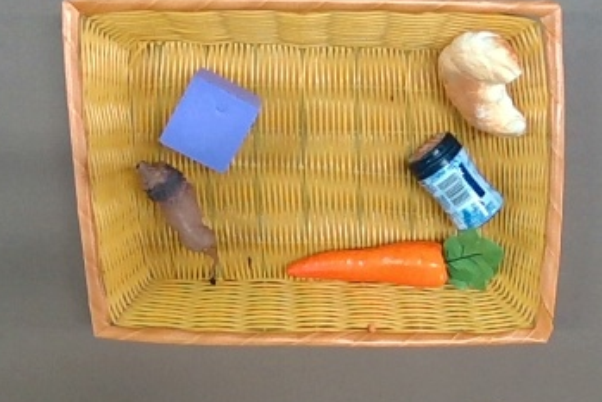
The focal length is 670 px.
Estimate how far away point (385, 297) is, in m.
0.594
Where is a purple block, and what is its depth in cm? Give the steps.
Pixel: (211, 123)
Edge pixels: (192, 158), (231, 83)
Size in the image = sqrt((231 - 192)^2 + (158 - 83)^2) = 85 px
Actual size ≈ 6.8 cm
Distance from the camera = focal length * actual size / size in the image = 670 * 6.8 / 85 = 53.6 cm
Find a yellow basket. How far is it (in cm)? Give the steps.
Pixel: (340, 69)
Edge pixels: (75, 170), (563, 170)
Size in the image = 563 - 75 = 488 px
Actual size ≈ 39.4 cm
Distance from the camera = focal length * actual size / size in the image = 670 * 39.4 / 488 = 54.1 cm
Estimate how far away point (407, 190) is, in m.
0.605
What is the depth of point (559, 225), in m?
0.551
